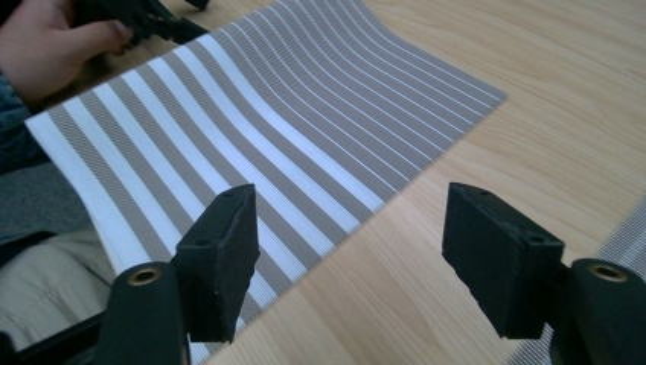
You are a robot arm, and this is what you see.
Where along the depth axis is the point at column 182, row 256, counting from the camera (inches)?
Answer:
2.7
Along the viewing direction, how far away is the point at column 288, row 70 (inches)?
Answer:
11.8
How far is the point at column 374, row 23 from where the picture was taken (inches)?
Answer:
13.3
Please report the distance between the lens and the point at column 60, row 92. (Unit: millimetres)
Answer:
306
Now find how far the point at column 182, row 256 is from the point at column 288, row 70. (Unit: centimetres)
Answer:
25.9
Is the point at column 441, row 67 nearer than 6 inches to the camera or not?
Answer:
no
